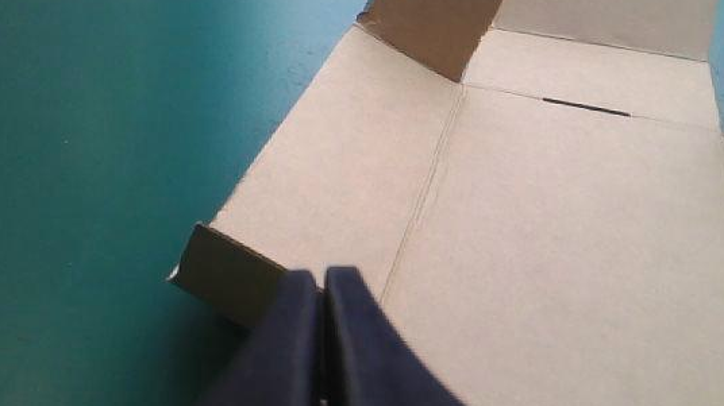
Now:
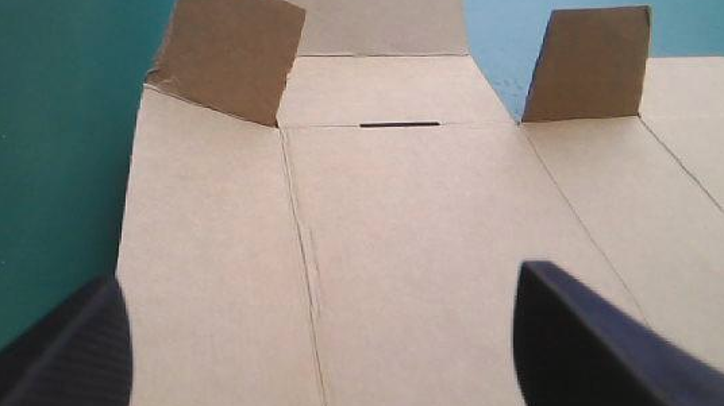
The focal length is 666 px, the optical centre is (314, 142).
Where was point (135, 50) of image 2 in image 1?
[188, 52]
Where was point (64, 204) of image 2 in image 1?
[126, 205]
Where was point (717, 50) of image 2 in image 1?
out of view
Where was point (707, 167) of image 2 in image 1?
out of view
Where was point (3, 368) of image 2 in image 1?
on the gripper
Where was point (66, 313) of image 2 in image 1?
on the gripper
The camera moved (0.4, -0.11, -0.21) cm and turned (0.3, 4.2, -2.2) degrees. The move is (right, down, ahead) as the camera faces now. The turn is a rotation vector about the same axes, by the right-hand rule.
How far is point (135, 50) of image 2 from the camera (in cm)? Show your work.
Match in image 1: (188, 52)
Lens distortion: small
Corrected for the turn = (188, 52) rotated by (-0.3, -4.2, 2.2) degrees = (140, 48)
Disparity in x = 140 - 135 = 5 px, too small to triangulate
Depth by eye: about 54.7 cm
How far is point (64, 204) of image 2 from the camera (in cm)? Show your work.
Match in image 1: (126, 205)
Lens distortion: small
Corrected for the turn = (126, 205) rotated by (-0.3, -4.2, 2.2) degrees = (70, 202)
Disparity in x = 70 - 64 = 6 px, too small to triangulate
Depth by eye: about 39.8 cm
